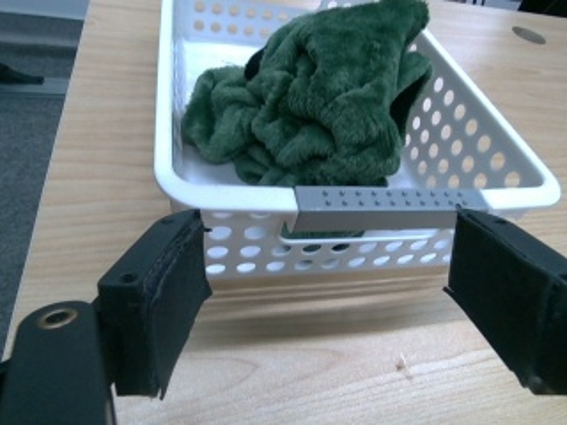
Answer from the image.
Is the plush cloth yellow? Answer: No, it's dark green.
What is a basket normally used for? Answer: It is used for holding and carrying things.
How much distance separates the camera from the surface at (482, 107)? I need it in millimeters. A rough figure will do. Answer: 207 millimeters
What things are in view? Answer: Basket, cloth, wooden table, black gripper fingers
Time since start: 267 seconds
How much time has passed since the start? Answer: 267 seconds have passed since the start.
